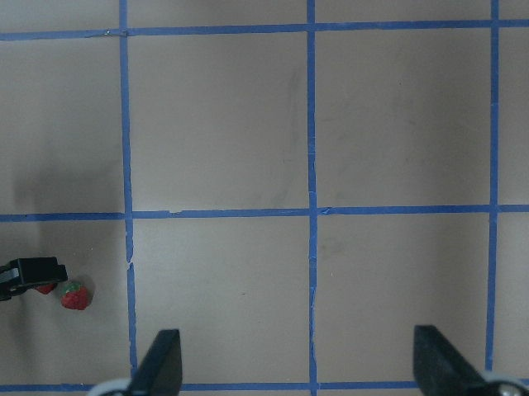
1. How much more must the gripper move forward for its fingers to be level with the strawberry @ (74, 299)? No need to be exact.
~12 inches
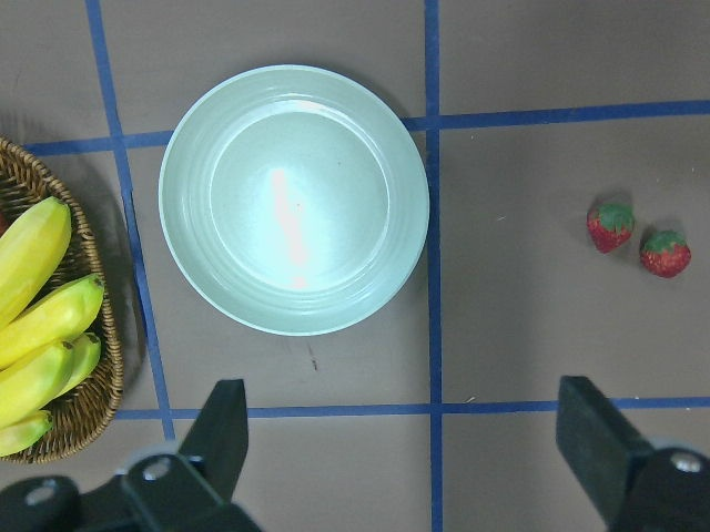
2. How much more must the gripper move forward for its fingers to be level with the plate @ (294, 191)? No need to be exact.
~9 inches
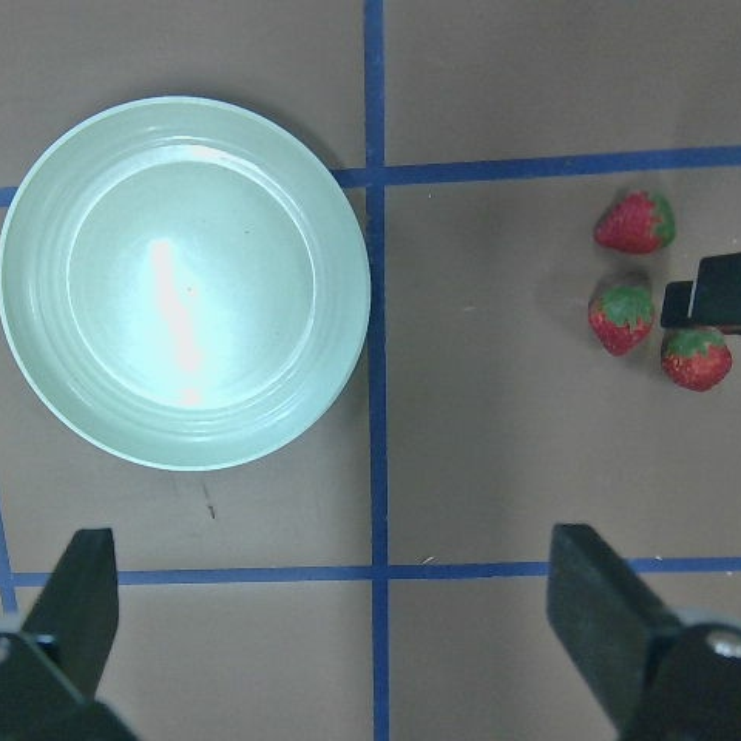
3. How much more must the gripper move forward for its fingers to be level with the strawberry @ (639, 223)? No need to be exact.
~9 inches
